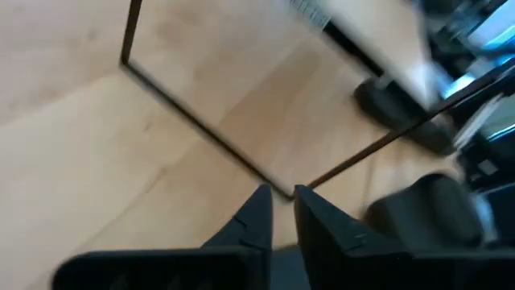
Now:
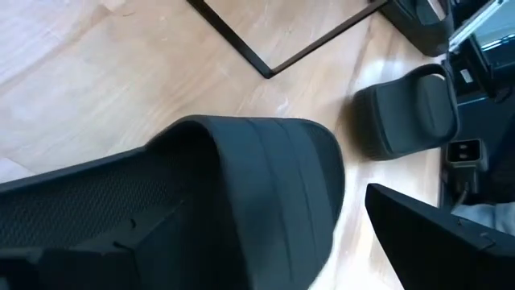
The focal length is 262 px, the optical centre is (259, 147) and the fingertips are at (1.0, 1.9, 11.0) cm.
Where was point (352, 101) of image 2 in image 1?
[368, 212]
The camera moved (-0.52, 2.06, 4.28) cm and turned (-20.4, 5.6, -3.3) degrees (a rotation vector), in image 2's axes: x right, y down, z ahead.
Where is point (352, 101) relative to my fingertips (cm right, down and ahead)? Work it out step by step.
In image 1: (368, 212)
Lens distortion: small, but the point shifts too little to triangulate reliably
Estimated depth ≈ 30.1 cm
Right of the camera = (x - centre x) × depth / focal length = (352 - 259) × 30.1 / 262 = 10.7 cm
Down from the camera = (y - centre y) × depth / focal length = (101 - 147) × 30.1 / 262 = -5.3 cm
Offset = (right, down, depth) - fingertips = (10.7, -5.3, 30.1) - (1.0, 1.9, 11.0) = (9.7, -7.2, 19.1) cm
Would the fingertips close on that exact spot? no
